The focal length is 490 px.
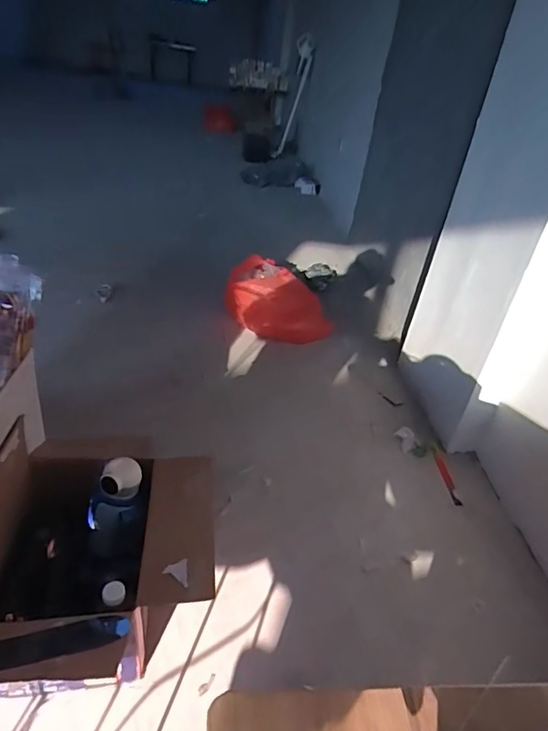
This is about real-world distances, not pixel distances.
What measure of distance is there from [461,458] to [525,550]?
0.942ft

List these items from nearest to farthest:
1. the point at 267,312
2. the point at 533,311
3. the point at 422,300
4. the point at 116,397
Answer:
the point at 533,311 → the point at 116,397 → the point at 422,300 → the point at 267,312

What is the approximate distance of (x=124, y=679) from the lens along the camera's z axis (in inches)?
32.30

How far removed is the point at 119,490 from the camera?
856mm

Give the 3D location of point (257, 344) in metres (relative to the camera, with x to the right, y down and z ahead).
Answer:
(-0.060, -0.078, 1.792)

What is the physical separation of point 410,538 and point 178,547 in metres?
0.595

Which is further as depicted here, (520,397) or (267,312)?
(267,312)

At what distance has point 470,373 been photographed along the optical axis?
1.275 m

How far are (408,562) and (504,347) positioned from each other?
56.6 cm

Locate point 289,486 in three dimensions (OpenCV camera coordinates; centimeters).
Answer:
(3.9, 30.4, 121.8)

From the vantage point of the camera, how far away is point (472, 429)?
133.9 cm

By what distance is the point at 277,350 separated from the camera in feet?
5.774

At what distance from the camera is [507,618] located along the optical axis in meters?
1.015

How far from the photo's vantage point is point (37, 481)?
0.898m

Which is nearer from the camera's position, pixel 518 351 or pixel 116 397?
pixel 518 351

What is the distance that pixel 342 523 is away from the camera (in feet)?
3.761

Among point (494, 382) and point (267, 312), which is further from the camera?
point (267, 312)

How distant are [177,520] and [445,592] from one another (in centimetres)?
60.7

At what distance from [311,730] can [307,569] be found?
75.3 cm

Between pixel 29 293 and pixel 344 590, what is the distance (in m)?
0.855

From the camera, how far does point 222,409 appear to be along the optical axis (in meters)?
1.383

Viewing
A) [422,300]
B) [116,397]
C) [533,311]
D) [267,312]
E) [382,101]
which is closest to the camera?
[533,311]

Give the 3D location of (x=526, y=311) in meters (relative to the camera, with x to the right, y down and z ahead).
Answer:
(0.595, -0.128, 1.147)
